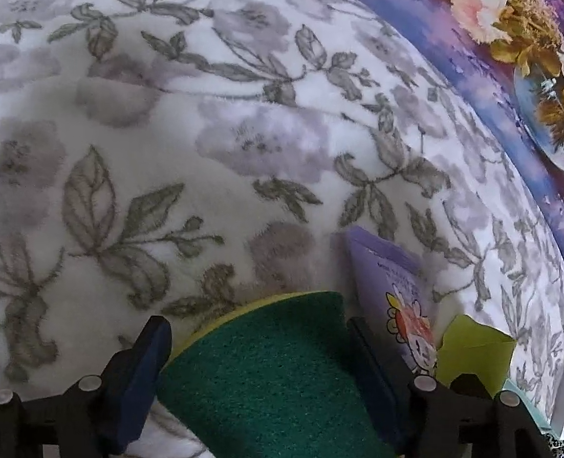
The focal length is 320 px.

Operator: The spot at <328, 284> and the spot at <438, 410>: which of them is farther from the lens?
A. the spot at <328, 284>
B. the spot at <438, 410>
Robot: A. the spot at <328, 284>
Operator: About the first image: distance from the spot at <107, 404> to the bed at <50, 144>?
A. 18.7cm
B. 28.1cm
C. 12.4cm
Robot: C. 12.4cm
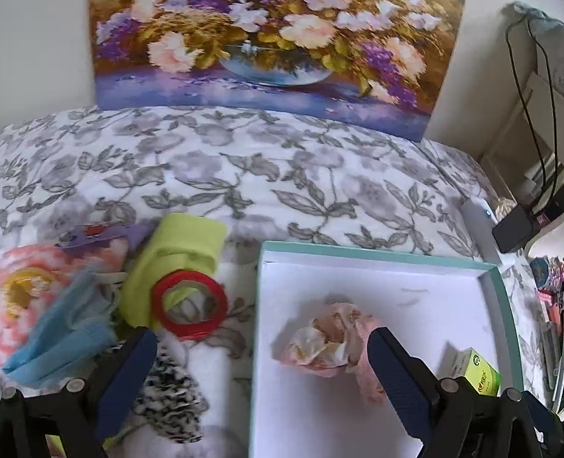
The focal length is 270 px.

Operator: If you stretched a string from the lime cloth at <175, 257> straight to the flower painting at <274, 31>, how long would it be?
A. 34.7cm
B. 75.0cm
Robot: A. 34.7cm
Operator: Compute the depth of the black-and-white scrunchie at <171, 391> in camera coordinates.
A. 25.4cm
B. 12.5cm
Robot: B. 12.5cm
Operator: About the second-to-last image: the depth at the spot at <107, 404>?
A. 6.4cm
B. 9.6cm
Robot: A. 6.4cm
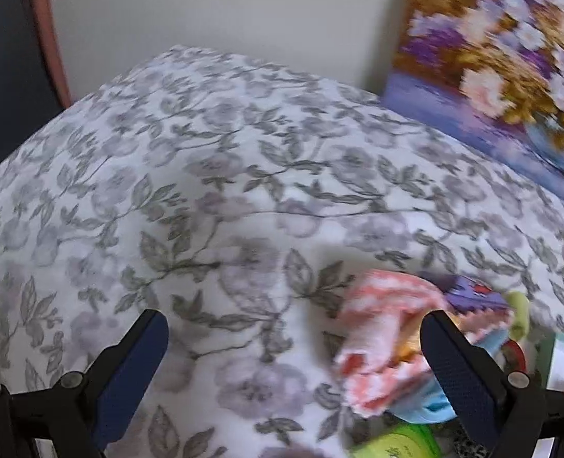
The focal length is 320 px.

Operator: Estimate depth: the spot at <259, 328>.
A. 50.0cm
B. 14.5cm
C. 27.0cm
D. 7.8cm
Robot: C. 27.0cm
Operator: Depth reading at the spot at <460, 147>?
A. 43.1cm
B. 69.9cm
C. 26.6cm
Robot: A. 43.1cm
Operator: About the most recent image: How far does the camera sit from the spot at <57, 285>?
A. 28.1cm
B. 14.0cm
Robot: A. 28.1cm
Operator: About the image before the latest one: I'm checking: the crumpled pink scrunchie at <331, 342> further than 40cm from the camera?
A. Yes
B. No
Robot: B. No
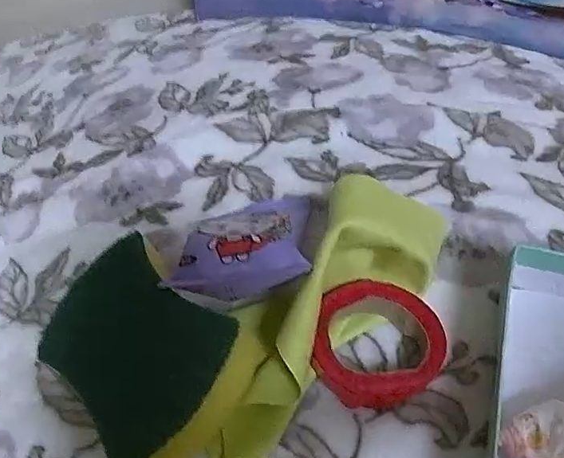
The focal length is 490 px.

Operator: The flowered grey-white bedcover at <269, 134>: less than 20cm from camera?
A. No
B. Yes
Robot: A. No
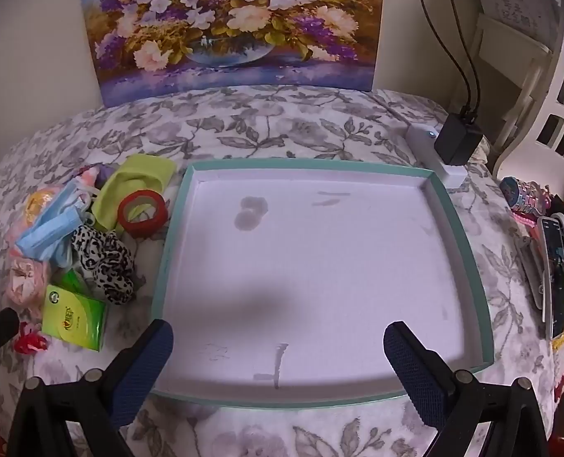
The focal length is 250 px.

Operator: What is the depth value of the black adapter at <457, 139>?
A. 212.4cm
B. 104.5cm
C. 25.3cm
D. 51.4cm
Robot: C. 25.3cm
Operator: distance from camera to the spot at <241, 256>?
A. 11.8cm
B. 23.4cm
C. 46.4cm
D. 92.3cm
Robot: B. 23.4cm
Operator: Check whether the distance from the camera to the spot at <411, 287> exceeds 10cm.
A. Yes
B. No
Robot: A. Yes
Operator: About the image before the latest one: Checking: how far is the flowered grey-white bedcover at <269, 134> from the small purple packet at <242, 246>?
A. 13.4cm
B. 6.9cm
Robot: A. 13.4cm
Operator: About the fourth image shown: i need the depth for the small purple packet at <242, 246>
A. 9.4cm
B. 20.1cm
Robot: B. 20.1cm
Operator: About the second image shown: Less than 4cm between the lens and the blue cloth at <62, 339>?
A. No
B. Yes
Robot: A. No
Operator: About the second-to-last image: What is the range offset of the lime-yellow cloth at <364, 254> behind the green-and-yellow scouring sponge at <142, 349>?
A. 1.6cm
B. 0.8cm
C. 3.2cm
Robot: C. 3.2cm
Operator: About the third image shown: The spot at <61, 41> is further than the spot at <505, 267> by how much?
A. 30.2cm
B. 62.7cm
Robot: B. 62.7cm
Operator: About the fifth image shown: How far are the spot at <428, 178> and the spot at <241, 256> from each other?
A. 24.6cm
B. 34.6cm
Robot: A. 24.6cm
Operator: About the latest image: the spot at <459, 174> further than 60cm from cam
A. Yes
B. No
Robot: B. No
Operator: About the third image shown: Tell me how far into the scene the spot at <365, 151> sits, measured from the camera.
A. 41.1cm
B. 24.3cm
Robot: A. 41.1cm
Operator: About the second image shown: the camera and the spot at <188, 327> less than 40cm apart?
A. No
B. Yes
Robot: B. Yes
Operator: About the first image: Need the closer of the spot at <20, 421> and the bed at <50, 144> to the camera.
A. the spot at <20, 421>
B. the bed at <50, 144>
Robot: A. the spot at <20, 421>
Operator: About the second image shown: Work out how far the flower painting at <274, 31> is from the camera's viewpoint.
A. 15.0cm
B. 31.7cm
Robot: B. 31.7cm
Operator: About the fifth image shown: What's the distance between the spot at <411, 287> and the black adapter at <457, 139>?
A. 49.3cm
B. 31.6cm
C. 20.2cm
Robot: C. 20.2cm
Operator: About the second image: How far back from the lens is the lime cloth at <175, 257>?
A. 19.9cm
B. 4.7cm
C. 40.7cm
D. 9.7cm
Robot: A. 19.9cm
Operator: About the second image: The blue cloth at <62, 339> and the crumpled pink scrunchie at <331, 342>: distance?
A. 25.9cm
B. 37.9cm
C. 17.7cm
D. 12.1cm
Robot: C. 17.7cm
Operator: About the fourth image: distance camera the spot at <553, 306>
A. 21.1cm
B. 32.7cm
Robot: A. 21.1cm
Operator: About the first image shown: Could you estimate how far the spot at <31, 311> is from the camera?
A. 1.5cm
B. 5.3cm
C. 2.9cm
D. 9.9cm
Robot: D. 9.9cm
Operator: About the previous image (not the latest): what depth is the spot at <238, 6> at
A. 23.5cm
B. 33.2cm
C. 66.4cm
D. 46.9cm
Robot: D. 46.9cm
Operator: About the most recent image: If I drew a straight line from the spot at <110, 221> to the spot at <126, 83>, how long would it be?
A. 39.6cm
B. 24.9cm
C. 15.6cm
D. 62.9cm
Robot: A. 39.6cm
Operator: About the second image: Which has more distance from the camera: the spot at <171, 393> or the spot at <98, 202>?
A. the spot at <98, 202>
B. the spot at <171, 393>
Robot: A. the spot at <98, 202>
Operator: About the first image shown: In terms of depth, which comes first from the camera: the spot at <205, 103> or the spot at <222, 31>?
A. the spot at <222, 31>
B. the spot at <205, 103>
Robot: B. the spot at <205, 103>
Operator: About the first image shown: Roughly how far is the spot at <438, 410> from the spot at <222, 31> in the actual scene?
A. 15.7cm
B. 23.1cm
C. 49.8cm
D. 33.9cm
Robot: B. 23.1cm
